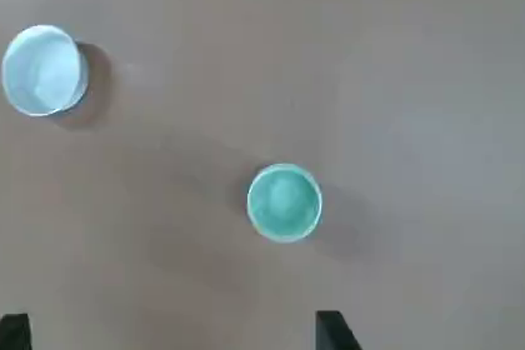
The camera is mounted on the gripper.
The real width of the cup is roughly eighty-one millimetres.
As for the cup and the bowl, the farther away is the bowl.
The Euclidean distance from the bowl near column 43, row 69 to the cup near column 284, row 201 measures three hundred seventy-five millimetres.
